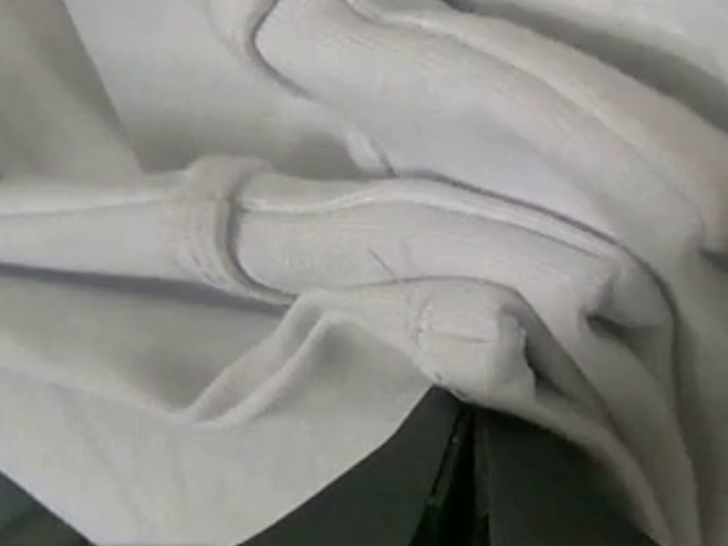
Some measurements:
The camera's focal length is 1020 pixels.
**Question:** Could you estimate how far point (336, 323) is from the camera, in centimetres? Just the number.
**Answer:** 14.1

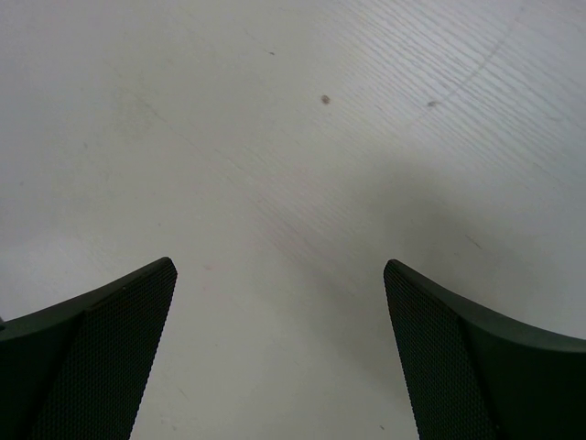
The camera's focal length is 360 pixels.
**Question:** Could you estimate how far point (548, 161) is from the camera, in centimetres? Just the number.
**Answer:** 21.8

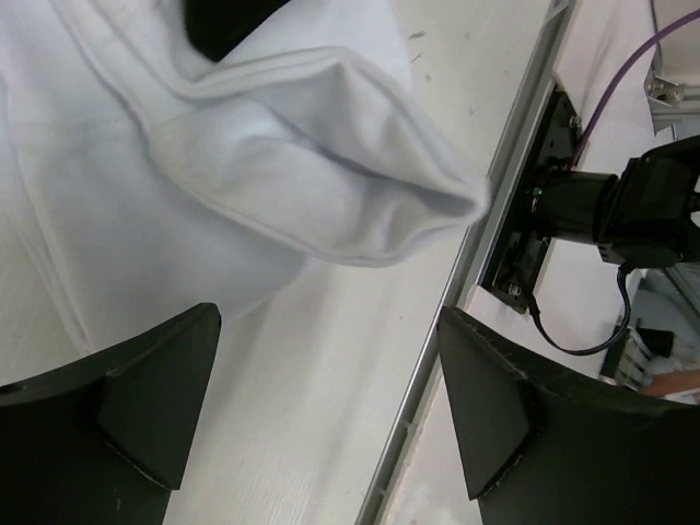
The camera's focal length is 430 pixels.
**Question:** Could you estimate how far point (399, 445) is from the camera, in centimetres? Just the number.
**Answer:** 35.0

